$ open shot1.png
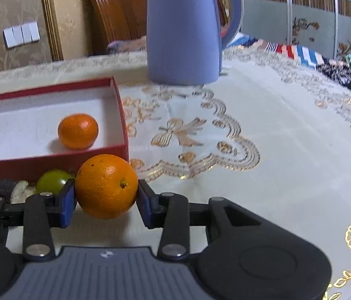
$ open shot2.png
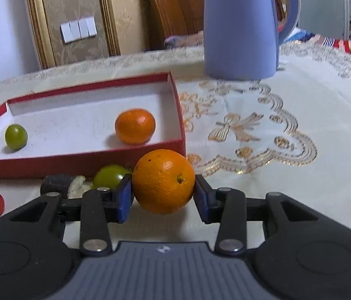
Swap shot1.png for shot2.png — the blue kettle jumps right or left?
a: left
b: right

b

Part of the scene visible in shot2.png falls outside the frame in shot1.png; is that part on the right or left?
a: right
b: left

b

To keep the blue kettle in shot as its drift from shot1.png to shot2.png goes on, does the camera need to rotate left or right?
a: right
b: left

a

